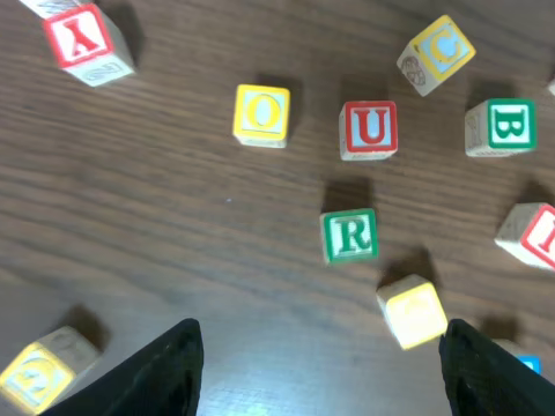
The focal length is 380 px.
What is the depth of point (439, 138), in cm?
24.9
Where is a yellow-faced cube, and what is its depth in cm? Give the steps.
Location: (264, 102)
Edges: (234, 113), (288, 118)
Size in the image = sqrt((288 - 234)**2 + (118 - 113)**2) = 54 px
True size ~ 3.1 cm
Depth = focal length * true size / size in the image = 380 * 3.1 / 54 = 21.8 cm
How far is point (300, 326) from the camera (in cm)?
24.2
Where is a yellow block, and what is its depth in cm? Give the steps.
Location: (444, 47)
Edges: (426, 28), (459, 68)
Size in the image = sqrt((459 - 426)**2 + (68 - 28)**2) = 52 px
True size ~ 3.0 cm
Depth = focal length * true size / size in the image = 380 * 3.0 / 52 = 21.9 cm
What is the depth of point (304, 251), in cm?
24.3
